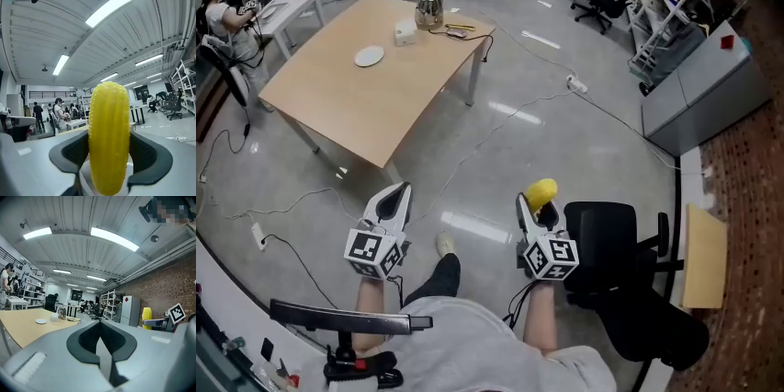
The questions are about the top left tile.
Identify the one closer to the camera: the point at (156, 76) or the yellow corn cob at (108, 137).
the yellow corn cob at (108, 137)

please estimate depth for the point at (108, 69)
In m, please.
approx. 3.29 metres

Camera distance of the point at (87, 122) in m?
approx. 2.25 metres

